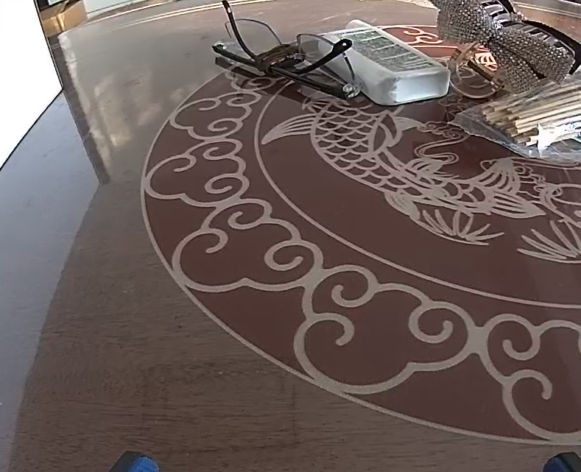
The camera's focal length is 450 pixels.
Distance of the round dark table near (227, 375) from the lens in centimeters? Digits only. 13.3
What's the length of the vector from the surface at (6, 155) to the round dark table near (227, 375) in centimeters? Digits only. 23.5
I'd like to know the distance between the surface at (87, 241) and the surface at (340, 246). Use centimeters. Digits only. 10.9
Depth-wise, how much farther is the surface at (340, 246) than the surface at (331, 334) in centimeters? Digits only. 2.7
